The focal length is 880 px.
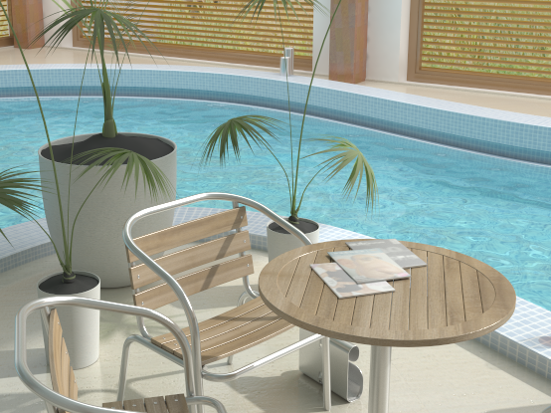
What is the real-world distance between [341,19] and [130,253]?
6.84 m

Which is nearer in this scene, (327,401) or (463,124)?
(327,401)

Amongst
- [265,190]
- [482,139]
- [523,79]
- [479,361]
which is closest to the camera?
[479,361]

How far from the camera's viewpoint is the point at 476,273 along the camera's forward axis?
258 cm

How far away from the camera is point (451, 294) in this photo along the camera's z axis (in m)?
2.43

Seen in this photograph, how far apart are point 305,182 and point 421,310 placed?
4539 millimetres

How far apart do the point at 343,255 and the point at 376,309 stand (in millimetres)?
364

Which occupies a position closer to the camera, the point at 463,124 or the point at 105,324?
the point at 105,324

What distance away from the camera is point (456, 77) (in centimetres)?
937

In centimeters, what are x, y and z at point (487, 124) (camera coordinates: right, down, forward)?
(180, -70, 757)

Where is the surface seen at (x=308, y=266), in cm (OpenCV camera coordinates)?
(10, 17, 260)

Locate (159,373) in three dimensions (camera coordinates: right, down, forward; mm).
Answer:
(-450, 646, 3442)

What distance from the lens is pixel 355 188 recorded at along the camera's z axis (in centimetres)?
670

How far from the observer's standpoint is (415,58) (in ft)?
31.3

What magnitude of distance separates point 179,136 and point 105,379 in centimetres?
501

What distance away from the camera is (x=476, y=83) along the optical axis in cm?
926

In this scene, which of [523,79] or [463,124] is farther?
[523,79]

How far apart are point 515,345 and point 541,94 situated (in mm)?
5865

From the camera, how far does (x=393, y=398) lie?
3.31 metres

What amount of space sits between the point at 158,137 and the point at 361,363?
159 centimetres

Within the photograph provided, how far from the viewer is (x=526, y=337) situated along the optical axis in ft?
11.9

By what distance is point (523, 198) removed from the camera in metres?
6.51

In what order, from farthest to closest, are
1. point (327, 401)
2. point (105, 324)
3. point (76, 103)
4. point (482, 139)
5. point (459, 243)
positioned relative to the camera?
point (76, 103)
point (482, 139)
point (459, 243)
point (105, 324)
point (327, 401)
